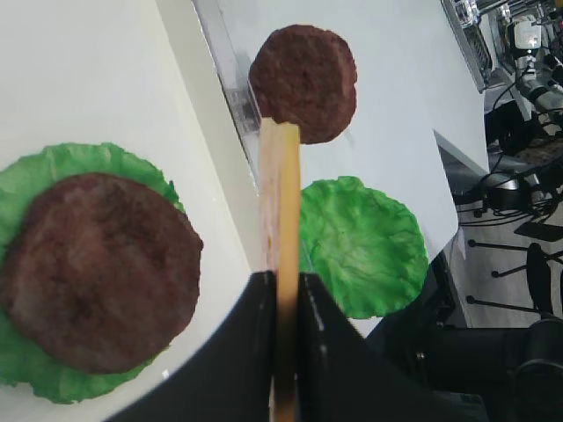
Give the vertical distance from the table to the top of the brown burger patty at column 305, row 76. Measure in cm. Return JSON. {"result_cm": 9.1}
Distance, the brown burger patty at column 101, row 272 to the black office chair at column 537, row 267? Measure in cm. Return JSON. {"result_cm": 257.5}
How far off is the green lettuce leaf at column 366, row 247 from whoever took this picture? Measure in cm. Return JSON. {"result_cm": 32.0}
